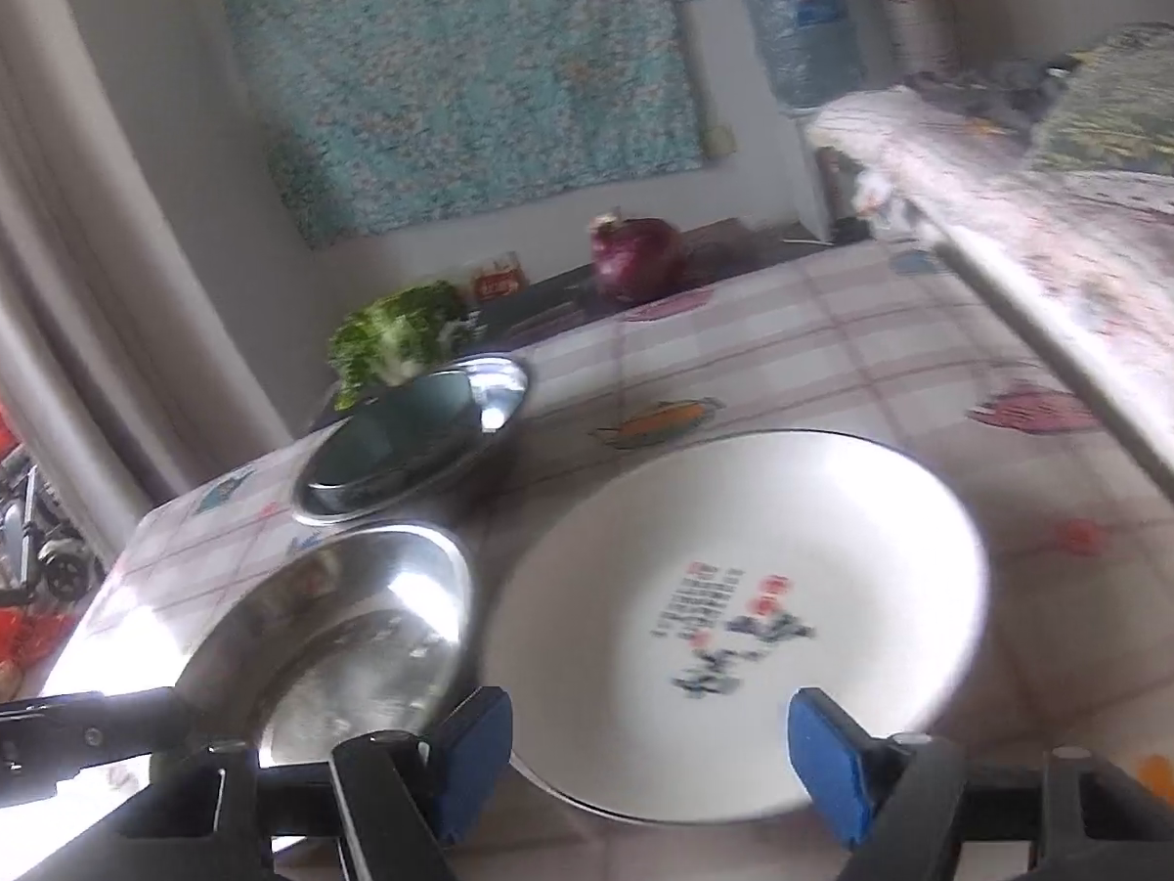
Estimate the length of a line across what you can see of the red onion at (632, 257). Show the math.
Real span: about 9.1 cm
Edge pixels: (591, 259), (684, 256)
Span in the image = sqrt((684 - 591)^2 + (259 - 256)^2) = 93 px
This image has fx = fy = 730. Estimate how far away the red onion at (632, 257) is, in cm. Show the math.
Distance = focal length * real span / span in the image = 730 * 9.1 / 93 = 71.4 cm
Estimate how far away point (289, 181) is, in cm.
185.5
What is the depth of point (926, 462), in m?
0.320
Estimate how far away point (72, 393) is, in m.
1.289
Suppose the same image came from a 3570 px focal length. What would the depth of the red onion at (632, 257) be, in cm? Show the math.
Distance = focal length * real span / span in the image = 3570 * 9.1 / 93 = 349.3 cm
